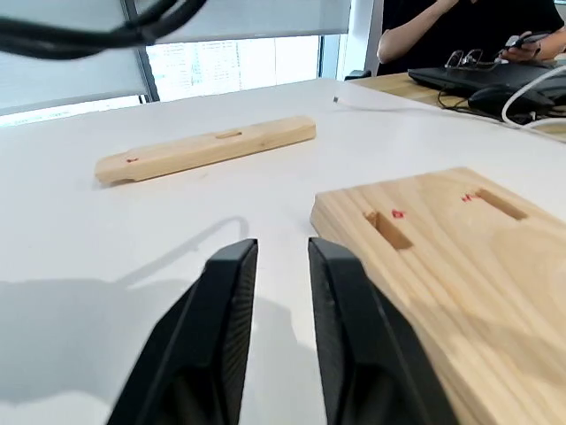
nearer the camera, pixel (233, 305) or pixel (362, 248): pixel (233, 305)
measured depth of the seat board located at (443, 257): 14.6 cm
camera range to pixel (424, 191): 19.7 cm
